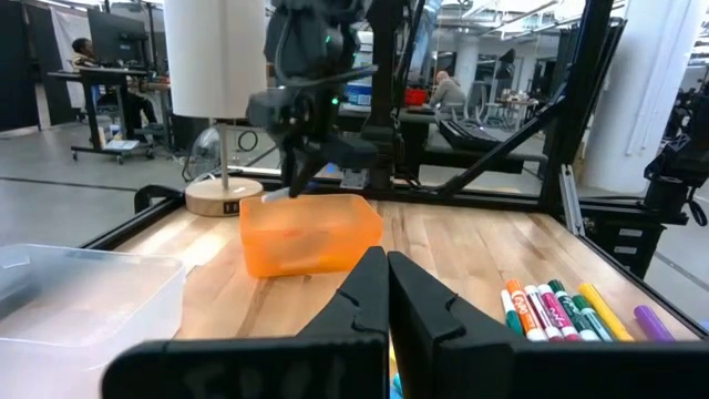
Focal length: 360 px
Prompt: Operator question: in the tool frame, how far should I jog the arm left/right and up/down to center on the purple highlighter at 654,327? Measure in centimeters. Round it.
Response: right 27, then down 17

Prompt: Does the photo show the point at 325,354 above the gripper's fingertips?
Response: no

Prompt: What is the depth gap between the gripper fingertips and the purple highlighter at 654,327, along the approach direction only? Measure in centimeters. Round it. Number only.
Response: 18

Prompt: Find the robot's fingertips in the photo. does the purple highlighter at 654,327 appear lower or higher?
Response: lower

